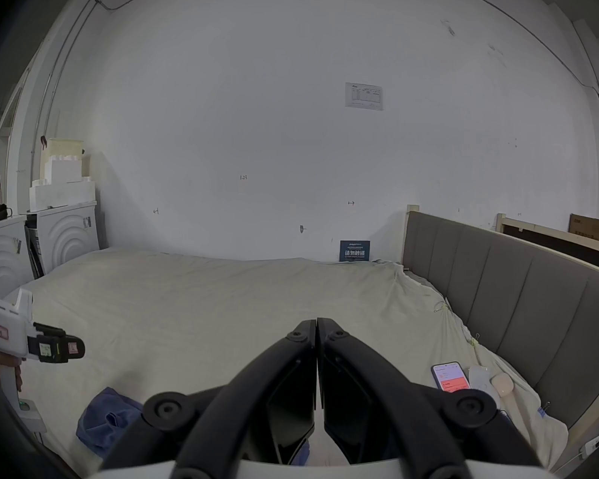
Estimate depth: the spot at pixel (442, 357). 39.4 cm
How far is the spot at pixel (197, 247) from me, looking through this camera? 125.3 cm
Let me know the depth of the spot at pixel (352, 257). 121.2 cm
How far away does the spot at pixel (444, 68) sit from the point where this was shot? 86.8 cm
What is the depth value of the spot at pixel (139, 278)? 80.4 cm
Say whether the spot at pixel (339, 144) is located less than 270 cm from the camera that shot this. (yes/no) yes
